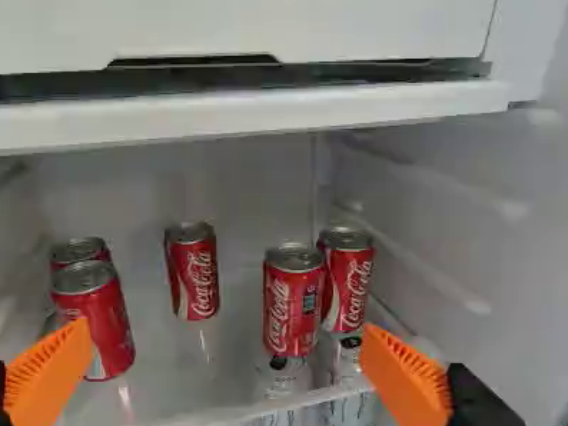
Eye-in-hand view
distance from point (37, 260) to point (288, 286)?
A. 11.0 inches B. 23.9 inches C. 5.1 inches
A.
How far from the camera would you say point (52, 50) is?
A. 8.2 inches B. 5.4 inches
B.
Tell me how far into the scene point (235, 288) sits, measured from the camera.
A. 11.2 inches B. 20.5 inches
B.
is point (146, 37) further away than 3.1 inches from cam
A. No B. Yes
B.
